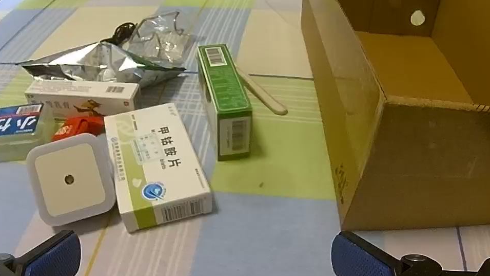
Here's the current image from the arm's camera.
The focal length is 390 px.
Give me the width of the green box at (226, 100), please. Use inches. -> 1.3 inches
depth from camera for the open cardboard box at (438, 90)
Use inches. -> 16.2 inches
What's farther from the viewpoint: the square white night light at (69, 180) or the long white ointment box at (82, 97)? -> The long white ointment box
Compared to 5 inches, is the white-and-green medicine box at (159, 164) wider? (yes/no) -> No
Which is the more distant of the silver foil bag at (105, 64) and the white-and-green medicine box at (159, 164)? -> The silver foil bag
Okay, the wooden stick at (264, 95) versus the blue-lidded floss box at (10, 133): which one's closer to the camera? -> The blue-lidded floss box
